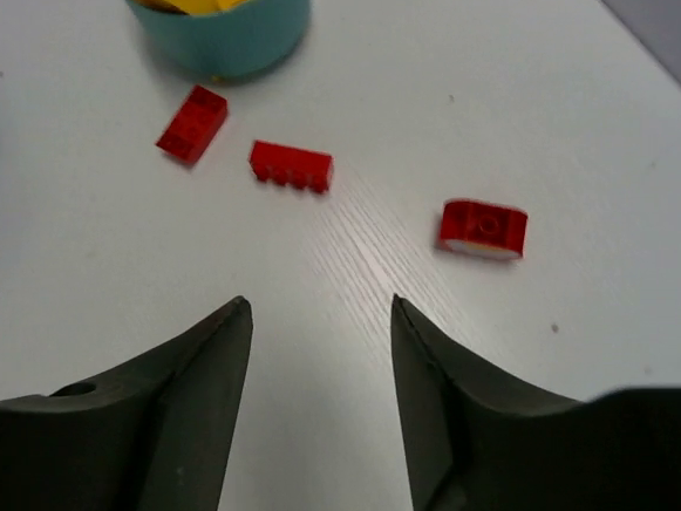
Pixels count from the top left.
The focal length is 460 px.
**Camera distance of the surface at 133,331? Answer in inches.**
14.3 in

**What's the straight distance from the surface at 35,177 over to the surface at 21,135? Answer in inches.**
1.8 in

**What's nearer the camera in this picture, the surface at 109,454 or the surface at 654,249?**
the surface at 109,454

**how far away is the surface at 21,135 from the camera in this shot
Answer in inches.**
15.9 in

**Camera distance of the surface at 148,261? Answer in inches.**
14.8 in

